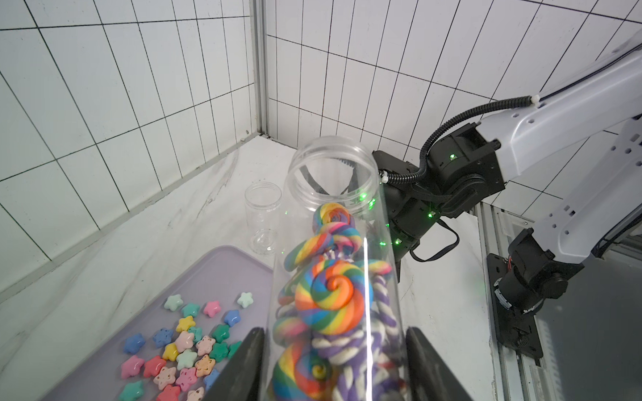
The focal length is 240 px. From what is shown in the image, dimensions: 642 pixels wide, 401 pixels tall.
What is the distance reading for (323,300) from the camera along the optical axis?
7.4 cm

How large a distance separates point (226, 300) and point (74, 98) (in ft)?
1.220

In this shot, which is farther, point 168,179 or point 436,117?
point 436,117

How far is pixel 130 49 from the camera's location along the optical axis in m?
0.438

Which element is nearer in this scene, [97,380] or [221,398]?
[221,398]

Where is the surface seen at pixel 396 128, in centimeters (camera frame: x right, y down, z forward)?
(21.9, -19.4, 69.4)

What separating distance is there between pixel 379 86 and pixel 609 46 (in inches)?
17.67

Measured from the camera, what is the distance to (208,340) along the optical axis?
338 millimetres

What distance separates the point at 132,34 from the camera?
17.06 inches

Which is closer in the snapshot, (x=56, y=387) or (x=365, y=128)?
(x=56, y=387)

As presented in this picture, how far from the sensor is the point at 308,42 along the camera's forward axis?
0.669 m

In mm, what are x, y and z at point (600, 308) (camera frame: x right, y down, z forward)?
(578, 210, 475)

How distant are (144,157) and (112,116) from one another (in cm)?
9.3

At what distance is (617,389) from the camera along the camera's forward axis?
36.7 centimetres

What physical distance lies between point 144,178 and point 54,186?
0.458 ft

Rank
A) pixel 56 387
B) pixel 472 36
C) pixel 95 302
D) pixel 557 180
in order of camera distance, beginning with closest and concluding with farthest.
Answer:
pixel 56 387, pixel 95 302, pixel 472 36, pixel 557 180

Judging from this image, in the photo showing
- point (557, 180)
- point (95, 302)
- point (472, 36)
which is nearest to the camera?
point (95, 302)

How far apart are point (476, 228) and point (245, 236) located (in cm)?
55.9

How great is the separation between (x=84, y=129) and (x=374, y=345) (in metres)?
0.548

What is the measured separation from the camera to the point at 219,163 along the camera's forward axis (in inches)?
26.29

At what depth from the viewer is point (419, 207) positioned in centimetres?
29.9

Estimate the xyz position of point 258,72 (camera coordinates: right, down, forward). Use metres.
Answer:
(-0.187, -0.365, 0.757)

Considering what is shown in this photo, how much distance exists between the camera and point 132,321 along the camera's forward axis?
349 millimetres
